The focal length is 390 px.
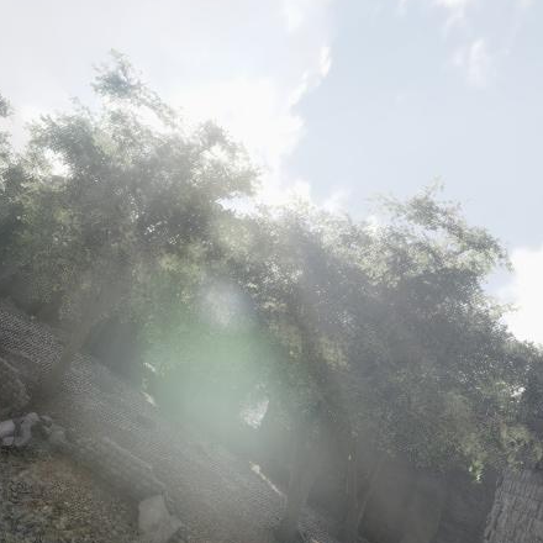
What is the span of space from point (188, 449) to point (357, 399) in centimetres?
894

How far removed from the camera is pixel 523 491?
1255cm

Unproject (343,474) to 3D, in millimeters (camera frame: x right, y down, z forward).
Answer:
(3906, 11418, 23071)

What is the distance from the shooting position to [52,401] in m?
13.8

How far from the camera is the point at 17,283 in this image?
103 ft

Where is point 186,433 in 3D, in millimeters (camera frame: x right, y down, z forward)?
(-4569, 8562, 20667)

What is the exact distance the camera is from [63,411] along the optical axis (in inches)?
532

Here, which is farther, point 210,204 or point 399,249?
point 210,204

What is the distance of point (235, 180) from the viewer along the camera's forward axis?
16.4 meters

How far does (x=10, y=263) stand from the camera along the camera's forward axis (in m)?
19.1

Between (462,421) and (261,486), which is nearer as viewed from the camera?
(462,421)

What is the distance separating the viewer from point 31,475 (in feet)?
32.1

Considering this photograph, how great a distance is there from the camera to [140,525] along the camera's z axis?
9852mm

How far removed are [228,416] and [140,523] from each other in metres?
16.1

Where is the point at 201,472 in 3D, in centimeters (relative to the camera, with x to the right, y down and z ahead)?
(-277, 773, 1519)

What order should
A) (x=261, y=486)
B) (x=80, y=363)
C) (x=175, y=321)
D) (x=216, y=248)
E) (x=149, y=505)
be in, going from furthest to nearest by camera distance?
(x=80, y=363), (x=261, y=486), (x=175, y=321), (x=216, y=248), (x=149, y=505)

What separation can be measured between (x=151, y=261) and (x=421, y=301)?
26.6ft

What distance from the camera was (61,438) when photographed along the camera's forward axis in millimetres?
11413

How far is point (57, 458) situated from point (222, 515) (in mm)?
5323

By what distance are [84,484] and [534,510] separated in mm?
12008

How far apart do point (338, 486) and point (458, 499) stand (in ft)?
19.7

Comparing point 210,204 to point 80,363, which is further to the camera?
point 80,363

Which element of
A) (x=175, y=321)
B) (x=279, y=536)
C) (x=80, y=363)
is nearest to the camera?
(x=279, y=536)
